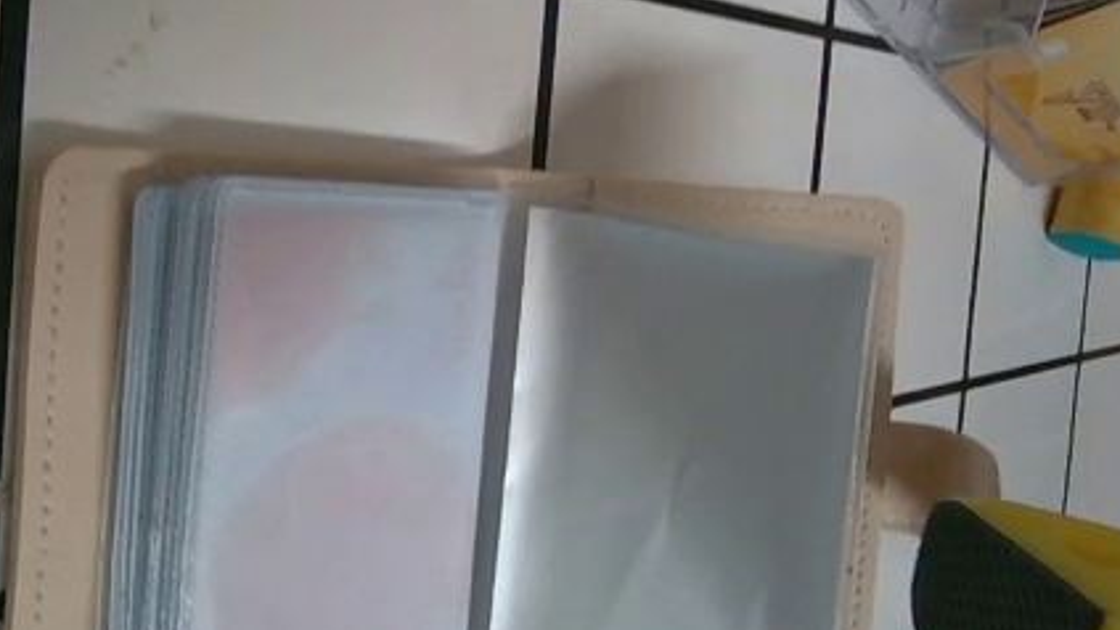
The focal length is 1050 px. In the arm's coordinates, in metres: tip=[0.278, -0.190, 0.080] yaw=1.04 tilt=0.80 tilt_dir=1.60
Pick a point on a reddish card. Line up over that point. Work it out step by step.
Reddish card: pixel (340, 491)
Spot straight below the gripper: (111, 383)
Gap right in the picture ≈ 0.034 m
Gap up in the picture ≈ -0.022 m
Picture right, in the arm's axes = (cos(yaw), sin(yaw)) = (cos(1.04), sin(1.04)) = (0.506, 0.862)
Picture up, in the arm's axes = (-sin(yaw), cos(yaw)) = (-0.862, 0.506)
Move = gap right * picture right + gap up * picture up = 0.034 * (0.506, 0.862) + (-0.022) * (-0.862, 0.506) = (0.036, 0.018) m
Target = tip + move = (0.278, -0.190) + (0.036, 0.018) = (0.314, -0.172) m
Length of the move = sqrt(0.036^2 + 0.018^2) = 0.040 m
Lined up already (within 0.02 m)? 0.040 >= 0.02, so no
